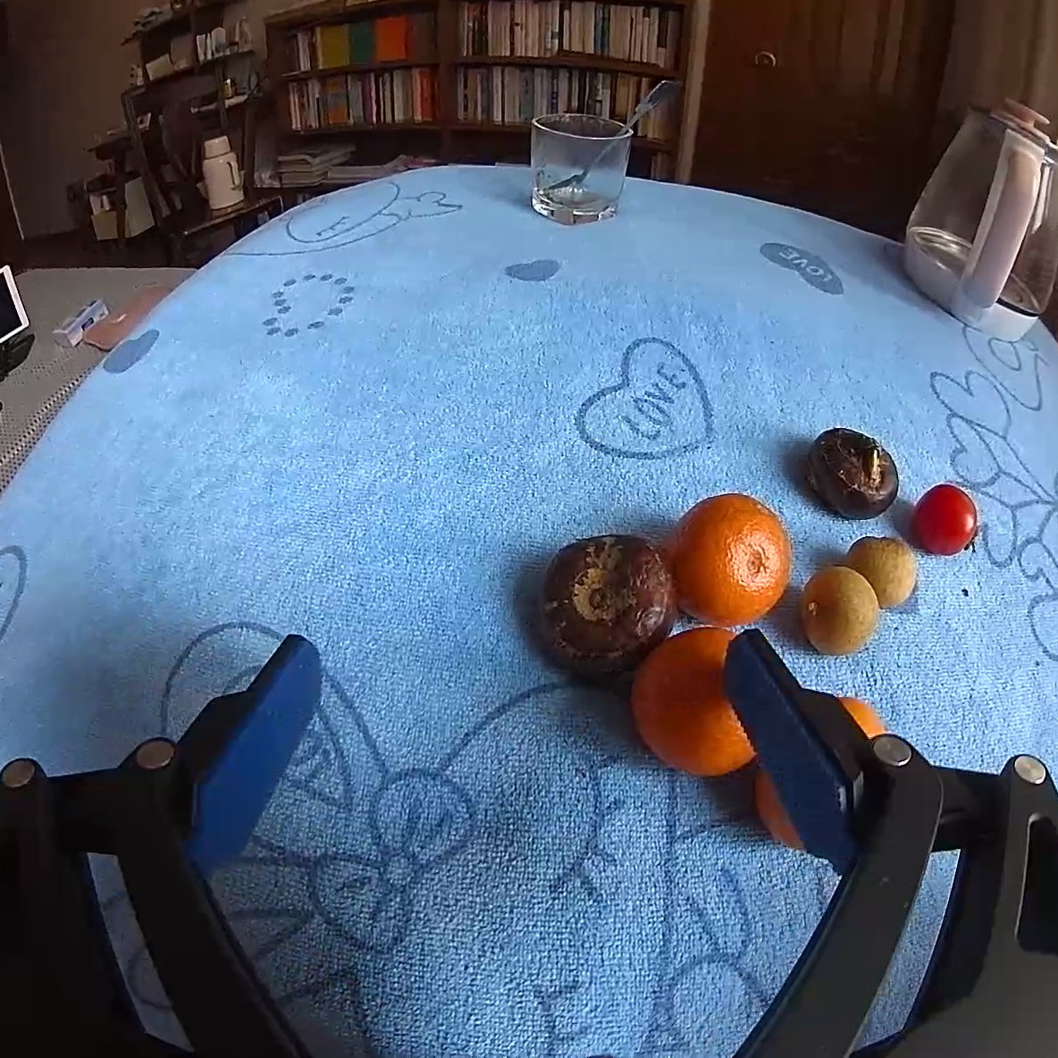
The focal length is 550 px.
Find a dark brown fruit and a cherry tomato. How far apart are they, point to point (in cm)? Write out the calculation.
Dark brown fruit: pixel (609, 600), depth: about 14.4 cm
Cherry tomato: pixel (947, 519), depth: about 17.0 cm
Gap across the image: about 14.6 cm
Depth gap = 17.0 - 14.4 = 2.6 cm
Distance = sqrt(gap across the image^2 + depth gap^2) = sqrt(14.6^2 + 2.6^2) = 14.8 cm
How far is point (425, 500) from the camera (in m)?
0.19
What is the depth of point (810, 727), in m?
0.08
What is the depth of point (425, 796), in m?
0.12
